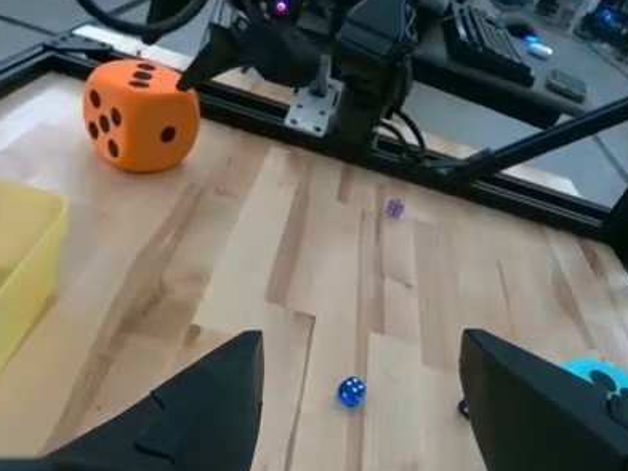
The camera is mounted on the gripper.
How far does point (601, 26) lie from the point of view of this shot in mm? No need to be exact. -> 4703 mm, roughly.
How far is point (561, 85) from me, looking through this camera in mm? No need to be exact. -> 1007 mm or so.
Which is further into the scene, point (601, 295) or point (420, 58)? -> Point (420, 58) lies farther out.
